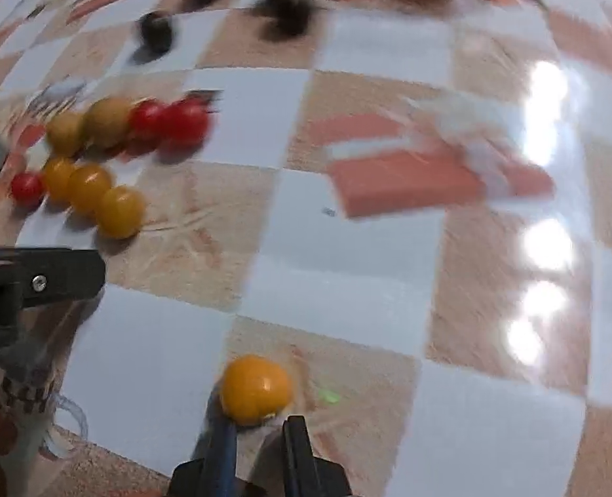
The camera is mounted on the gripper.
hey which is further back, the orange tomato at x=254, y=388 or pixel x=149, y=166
Pixel x=149, y=166
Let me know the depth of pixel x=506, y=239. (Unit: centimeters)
14.2cm
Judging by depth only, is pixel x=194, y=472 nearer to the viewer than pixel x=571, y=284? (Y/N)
Y
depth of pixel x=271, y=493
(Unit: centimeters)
11.3cm
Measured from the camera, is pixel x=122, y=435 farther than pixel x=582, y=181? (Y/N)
N
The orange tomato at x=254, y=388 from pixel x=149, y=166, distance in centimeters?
11.6cm
